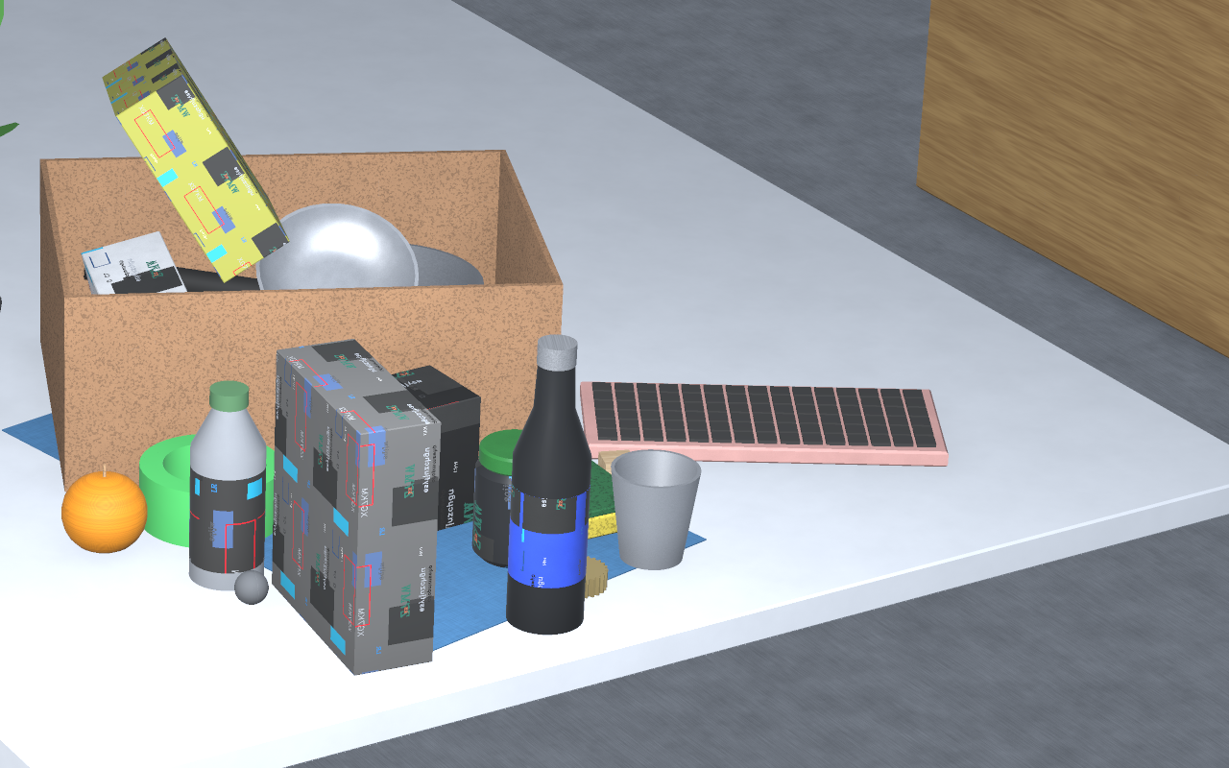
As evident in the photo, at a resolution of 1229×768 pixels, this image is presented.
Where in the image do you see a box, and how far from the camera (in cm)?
[194,160], 368.5 cm

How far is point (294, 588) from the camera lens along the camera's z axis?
351.5cm

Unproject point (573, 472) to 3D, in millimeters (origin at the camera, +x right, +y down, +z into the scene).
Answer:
(-31, 67, 3453)

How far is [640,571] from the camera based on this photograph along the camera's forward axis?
3.613m

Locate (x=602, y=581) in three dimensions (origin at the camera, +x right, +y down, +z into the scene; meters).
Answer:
(-0.009, 0.154, 3.569)

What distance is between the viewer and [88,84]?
4546 mm

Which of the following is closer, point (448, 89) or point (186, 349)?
point (186, 349)

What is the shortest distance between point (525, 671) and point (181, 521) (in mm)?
331

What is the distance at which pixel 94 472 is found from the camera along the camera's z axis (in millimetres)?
3590

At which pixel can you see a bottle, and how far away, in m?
(227, 492), 3.513 m

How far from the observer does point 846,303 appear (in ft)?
13.543

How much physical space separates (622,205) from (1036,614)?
945 millimetres

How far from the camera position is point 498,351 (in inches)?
146.06

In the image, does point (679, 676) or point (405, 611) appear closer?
point (405, 611)

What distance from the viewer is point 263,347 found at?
367.1 cm

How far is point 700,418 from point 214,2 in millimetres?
1141

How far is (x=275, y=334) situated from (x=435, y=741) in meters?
1.113

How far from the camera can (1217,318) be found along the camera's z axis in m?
5.701

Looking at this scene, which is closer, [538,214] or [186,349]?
[186,349]
